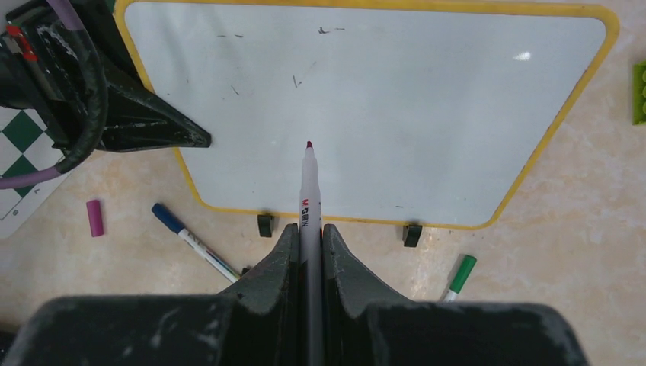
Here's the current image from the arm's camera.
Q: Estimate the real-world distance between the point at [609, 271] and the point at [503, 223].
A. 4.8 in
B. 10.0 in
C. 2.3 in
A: A. 4.8 in
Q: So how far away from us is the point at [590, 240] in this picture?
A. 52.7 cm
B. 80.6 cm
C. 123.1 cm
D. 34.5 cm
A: D. 34.5 cm
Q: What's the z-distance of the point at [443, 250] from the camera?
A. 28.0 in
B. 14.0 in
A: B. 14.0 in
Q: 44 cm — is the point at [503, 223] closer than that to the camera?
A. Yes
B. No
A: A. Yes
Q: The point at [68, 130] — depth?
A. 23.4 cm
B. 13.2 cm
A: A. 23.4 cm
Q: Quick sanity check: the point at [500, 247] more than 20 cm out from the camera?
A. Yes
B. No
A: A. Yes
